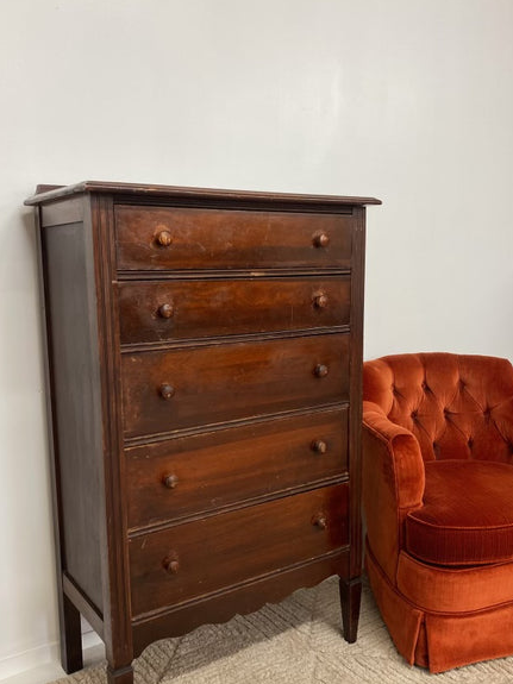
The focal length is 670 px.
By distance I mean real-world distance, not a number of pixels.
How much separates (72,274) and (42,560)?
95 centimetres

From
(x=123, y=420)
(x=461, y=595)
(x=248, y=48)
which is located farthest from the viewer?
(x=248, y=48)

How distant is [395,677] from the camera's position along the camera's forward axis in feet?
6.68

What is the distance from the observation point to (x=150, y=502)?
1.74 meters

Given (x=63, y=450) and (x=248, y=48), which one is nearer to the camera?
(x=63, y=450)

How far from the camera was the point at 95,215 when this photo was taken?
157 cm

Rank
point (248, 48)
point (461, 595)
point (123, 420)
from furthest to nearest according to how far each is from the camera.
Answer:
point (248, 48)
point (461, 595)
point (123, 420)

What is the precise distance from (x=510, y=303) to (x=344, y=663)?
6.55 feet

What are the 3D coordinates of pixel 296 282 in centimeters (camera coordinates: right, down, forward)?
(12, -17, 193)

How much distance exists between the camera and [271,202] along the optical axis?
184 centimetres

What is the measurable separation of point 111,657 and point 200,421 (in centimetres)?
65

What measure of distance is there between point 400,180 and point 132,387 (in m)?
1.67

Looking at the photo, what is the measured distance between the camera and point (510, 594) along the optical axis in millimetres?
2054

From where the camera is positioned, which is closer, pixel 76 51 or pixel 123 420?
pixel 123 420

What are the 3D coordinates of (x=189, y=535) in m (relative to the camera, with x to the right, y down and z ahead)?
(-0.18, 0.53, 1.81)

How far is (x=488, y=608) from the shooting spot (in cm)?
204

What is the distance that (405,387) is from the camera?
2652 mm

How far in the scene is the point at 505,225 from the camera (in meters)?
3.27

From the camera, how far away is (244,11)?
2.32 m

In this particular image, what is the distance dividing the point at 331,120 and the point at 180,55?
672mm

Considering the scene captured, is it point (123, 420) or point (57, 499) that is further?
point (57, 499)

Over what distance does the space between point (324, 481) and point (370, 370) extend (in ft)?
2.09

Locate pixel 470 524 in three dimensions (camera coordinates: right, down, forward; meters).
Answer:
(0.64, 0.55, 1.99)
